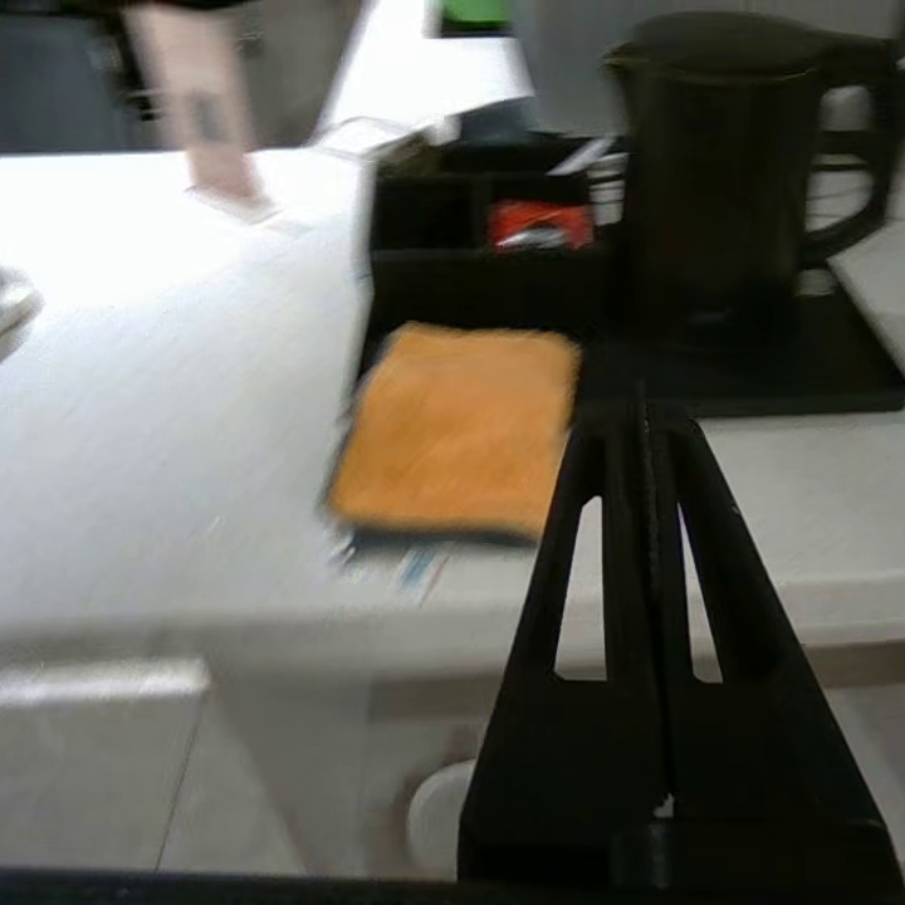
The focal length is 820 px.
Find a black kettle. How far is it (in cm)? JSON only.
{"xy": [729, 77], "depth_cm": 43.8}
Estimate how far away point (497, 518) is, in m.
0.42
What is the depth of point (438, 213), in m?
0.59
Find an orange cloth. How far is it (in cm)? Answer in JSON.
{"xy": [455, 448], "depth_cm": 45.6}
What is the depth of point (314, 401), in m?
0.51
